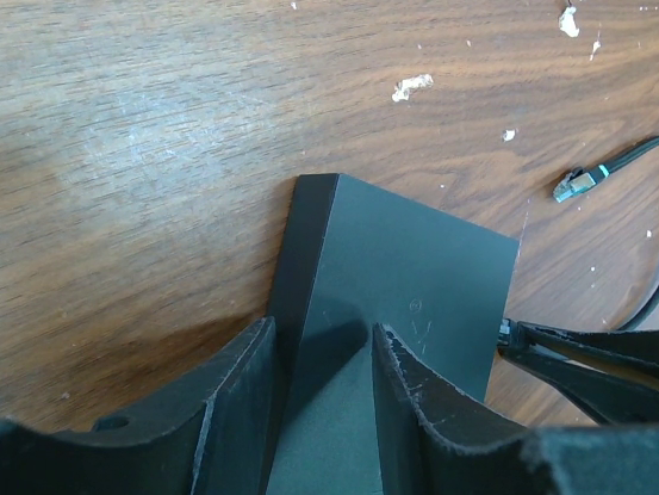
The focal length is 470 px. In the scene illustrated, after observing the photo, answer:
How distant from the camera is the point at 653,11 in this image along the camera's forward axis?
29.7 cm

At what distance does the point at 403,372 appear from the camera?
9.7cm

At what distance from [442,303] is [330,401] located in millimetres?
57

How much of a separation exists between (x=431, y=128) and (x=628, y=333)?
11.8cm

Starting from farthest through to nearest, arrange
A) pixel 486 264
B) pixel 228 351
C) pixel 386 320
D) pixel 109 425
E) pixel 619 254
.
pixel 619 254 → pixel 486 264 → pixel 386 320 → pixel 228 351 → pixel 109 425

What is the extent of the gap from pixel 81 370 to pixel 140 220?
45mm

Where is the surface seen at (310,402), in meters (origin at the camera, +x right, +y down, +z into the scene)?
(-0.006, 0.048, 0.143)

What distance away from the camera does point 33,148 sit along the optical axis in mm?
120

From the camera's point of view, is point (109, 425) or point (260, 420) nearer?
point (109, 425)

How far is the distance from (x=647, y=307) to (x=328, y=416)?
0.991 feet

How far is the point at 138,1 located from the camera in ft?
0.426

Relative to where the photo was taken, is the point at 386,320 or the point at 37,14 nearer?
the point at 37,14

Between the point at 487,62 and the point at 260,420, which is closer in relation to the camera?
the point at 260,420

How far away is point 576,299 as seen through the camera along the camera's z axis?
0.279 metres

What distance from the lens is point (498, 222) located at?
0.228m

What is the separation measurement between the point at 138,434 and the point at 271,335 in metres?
0.069

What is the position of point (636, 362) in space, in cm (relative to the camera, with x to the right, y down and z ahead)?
(12.0, 4.5, 17.5)

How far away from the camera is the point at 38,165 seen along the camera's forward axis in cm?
12.1

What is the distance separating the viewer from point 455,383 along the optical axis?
0.182m

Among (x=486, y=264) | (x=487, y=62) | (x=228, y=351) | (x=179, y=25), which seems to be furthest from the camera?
(x=487, y=62)

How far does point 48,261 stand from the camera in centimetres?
12.4

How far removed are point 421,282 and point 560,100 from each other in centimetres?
15.5

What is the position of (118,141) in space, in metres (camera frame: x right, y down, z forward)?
(-0.058, -0.029, 0.131)
